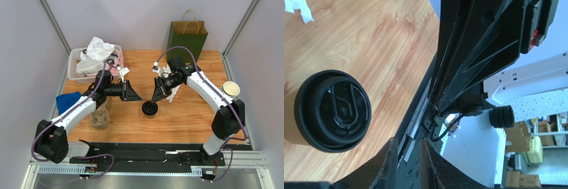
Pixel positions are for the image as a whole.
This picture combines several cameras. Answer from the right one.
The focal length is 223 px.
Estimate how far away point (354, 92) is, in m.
0.242
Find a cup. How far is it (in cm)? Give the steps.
Location: (332, 111)
Edge pixels: (300, 86), (350, 149)
Span in the image = sqrt((350 - 300)^2 + (149 - 86)^2) = 80 px
Real span ≈ 8.0 cm
Distance from the camera = focal length * real span / span in the image = 223 * 8.0 / 80 = 22.3 cm
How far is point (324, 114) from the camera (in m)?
0.213
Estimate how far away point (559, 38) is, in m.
0.685
